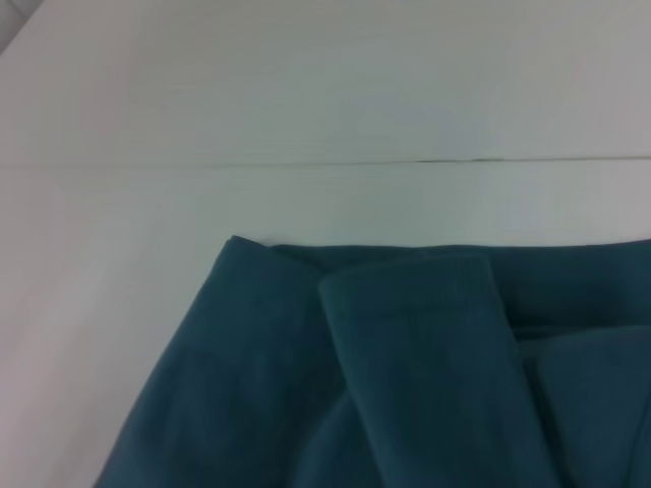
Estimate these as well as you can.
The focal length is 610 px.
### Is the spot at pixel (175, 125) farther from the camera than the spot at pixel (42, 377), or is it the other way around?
The farther one is the spot at pixel (175, 125).

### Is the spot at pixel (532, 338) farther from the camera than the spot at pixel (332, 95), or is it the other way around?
The farther one is the spot at pixel (332, 95).

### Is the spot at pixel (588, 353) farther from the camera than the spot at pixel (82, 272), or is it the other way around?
The farther one is the spot at pixel (82, 272).

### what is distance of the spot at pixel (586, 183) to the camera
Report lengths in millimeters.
Close to 296 millimeters.

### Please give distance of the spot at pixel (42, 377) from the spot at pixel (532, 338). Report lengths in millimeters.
It comes to 284 millimeters.

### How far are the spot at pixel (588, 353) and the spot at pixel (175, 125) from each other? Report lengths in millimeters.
Straight line: 356 millimeters.

